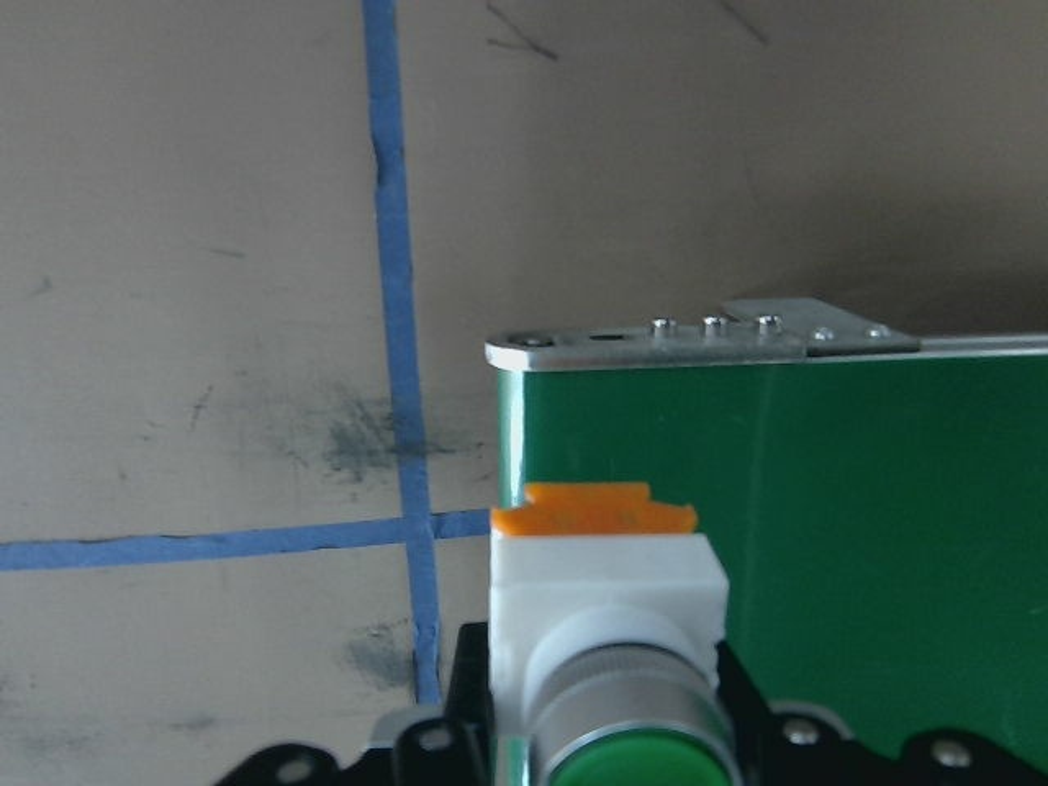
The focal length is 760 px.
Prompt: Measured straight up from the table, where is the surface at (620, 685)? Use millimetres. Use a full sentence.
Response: Measured up from the table, the surface at (620, 685) is at 158 mm.

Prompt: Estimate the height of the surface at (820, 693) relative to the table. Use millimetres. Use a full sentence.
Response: Measured up from the table, the surface at (820, 693) is at 73 mm.

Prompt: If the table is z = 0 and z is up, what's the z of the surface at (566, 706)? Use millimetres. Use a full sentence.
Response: Measured up from the table, the surface at (566, 706) is at 158 mm.

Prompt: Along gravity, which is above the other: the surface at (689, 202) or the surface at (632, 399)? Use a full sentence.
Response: Of the surface at (689, 202) and the surface at (632, 399), the surface at (632, 399) is higher.

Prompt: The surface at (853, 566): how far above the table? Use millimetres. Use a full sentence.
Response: Relative to the table, the height of the surface at (853, 566) is 72 mm.

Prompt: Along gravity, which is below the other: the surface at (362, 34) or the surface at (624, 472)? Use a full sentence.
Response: The one that's lower is the surface at (362, 34).

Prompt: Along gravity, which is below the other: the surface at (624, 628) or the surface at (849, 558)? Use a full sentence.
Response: The one that's lower is the surface at (849, 558).

